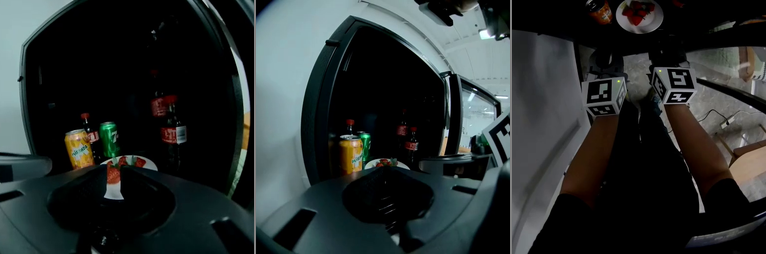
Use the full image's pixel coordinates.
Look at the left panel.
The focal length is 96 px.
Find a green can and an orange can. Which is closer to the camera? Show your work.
Green can: pixel (110, 138), depth ≈ 30.2 cm
Orange can: pixel (78, 149), depth ≈ 22.4 cm
Compare the depths: 22.4 < 30.2
Closer: orange can
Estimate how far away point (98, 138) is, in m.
0.308
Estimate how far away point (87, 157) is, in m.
0.236
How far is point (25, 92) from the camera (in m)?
0.162
